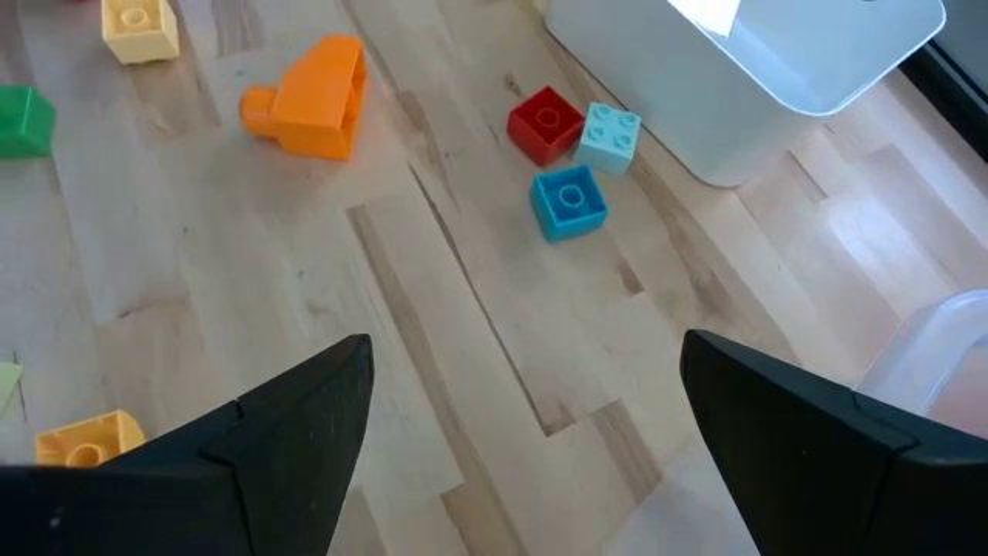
From the tips of the fingers, how far is it to the red block near (544, 121)? I need it in centimeters. about 21.5 cm
How far apart sideways are the gripper tips and the light blue block near (605, 152), and in what direction? I need it in centimeters. right by 5.4 cm
What distance lies between the orange brick near (303, 113) and the tips of the gripper? I need it in centimeters. about 21.4 cm
Project the fingertip-to-light blue block near (605, 152) vector onto the approach axis: how long is it? I need it in centimeters. about 19.9 cm
To point directly at the light blue block near (605, 152), which way does the arm need to shift in the wrist camera view, upward or downward? up
